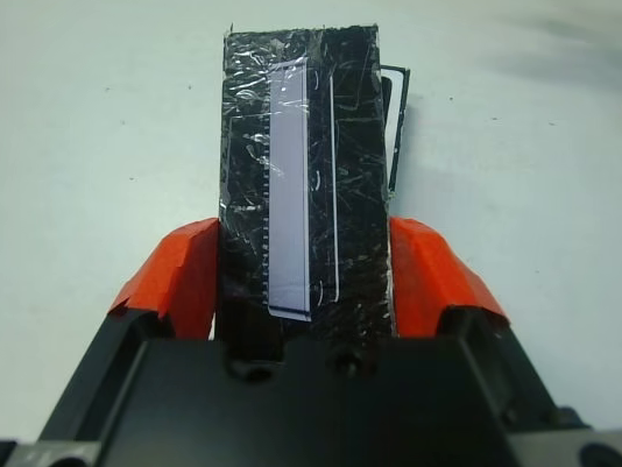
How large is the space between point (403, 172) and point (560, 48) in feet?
0.679

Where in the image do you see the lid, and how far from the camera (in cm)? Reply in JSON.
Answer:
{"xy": [303, 191], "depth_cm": 12.2}

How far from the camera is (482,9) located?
12.98 inches

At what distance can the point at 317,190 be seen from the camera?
12.1 cm

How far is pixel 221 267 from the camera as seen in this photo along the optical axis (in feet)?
0.381

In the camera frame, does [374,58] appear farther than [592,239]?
No

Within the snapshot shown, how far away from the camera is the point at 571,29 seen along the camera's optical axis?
315 mm

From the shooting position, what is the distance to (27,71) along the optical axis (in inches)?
9.83

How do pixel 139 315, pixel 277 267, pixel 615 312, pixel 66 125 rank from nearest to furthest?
pixel 139 315 → pixel 277 267 → pixel 615 312 → pixel 66 125

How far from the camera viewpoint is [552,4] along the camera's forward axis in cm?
33.8

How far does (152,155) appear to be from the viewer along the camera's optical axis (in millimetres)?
218

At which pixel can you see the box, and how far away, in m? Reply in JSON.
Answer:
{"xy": [395, 108], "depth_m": 0.218}

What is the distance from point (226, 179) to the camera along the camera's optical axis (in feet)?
0.411

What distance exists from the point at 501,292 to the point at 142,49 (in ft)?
0.986

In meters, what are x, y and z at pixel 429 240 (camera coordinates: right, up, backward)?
(0.034, -0.002, -0.100)

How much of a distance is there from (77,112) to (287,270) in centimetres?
20.9

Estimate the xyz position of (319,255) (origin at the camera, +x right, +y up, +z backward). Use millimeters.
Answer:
(3, -7, -114)

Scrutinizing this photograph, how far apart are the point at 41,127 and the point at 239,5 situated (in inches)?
7.67

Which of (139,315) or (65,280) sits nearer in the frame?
(139,315)
